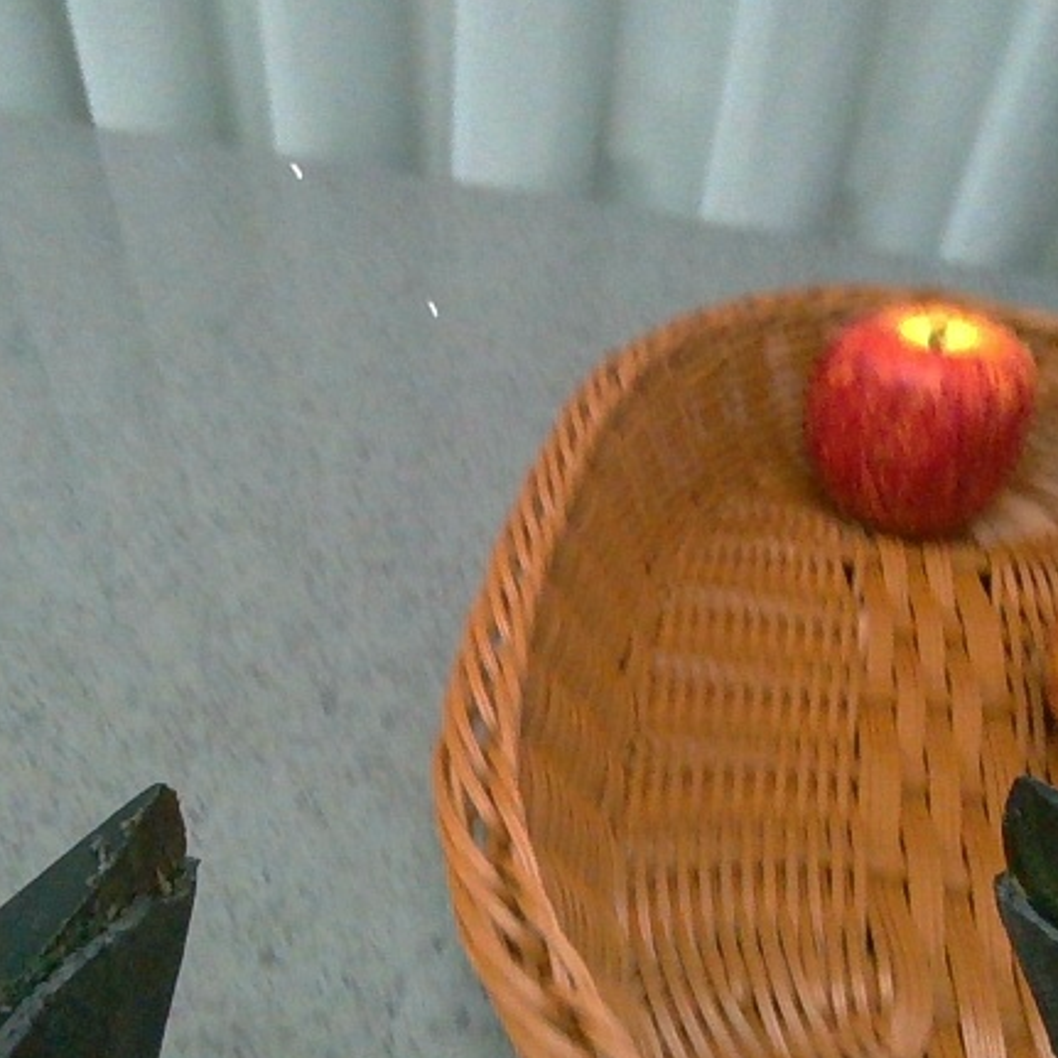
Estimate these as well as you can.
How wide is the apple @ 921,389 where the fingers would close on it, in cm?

7.0 cm.

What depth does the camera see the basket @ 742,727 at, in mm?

274 mm.

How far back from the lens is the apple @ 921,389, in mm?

294 mm.

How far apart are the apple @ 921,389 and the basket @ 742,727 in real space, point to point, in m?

0.118 m.

